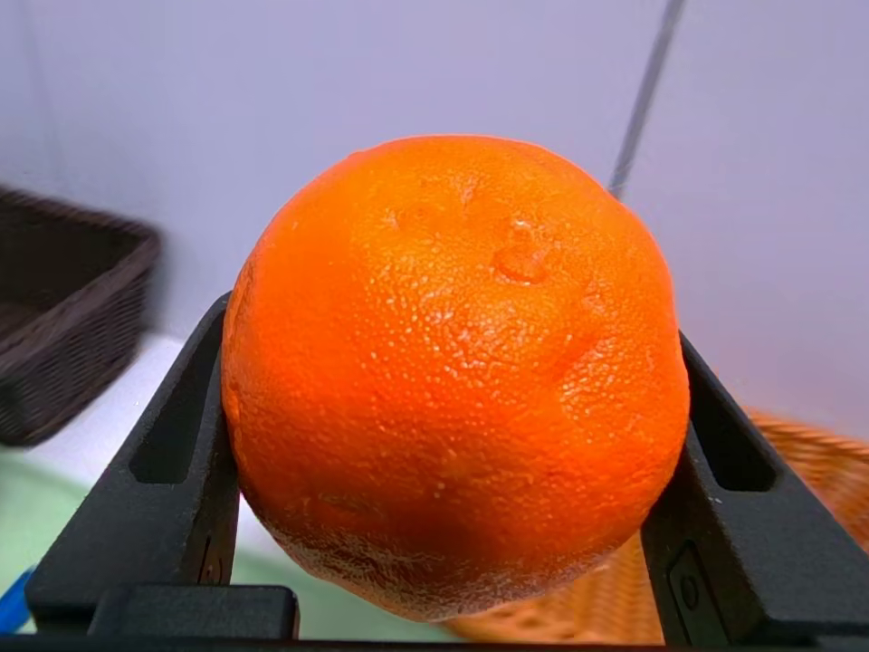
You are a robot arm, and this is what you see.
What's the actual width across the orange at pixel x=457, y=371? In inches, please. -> 2.6
